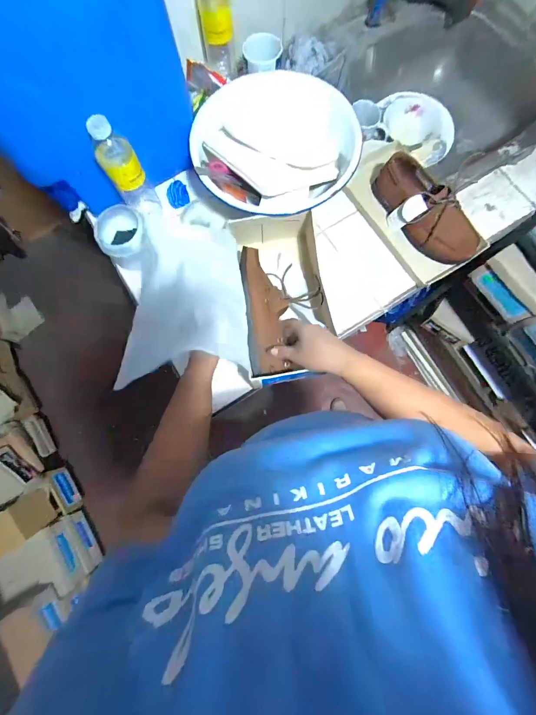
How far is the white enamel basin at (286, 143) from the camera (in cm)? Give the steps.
Endpoints: (189, 143), (362, 143)
Real span ≈ 34.5 cm
Apparent span = 362 − 189 = 173 px
Focal length ≈ 300 px
Depth = focal length × real span / apparent span = 300 × 34.5 / 173 = 59.8 cm
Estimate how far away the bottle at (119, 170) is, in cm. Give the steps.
Endpoints: (92, 114), (149, 214)
Real span ≈ 20.4 cm
Apparent span = √((149 − 92)² + (214 − 114)²) = 115 px
Depth = focal length × real span / apparent span = 300 × 20.4 / 115 = 53.2 cm
